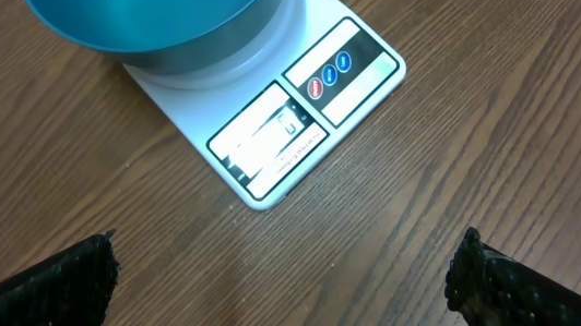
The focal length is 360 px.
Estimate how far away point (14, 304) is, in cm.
6.3
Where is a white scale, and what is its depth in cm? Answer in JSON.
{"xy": [264, 109], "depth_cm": 25.0}
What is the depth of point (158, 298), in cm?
24.0
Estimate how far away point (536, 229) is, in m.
0.23
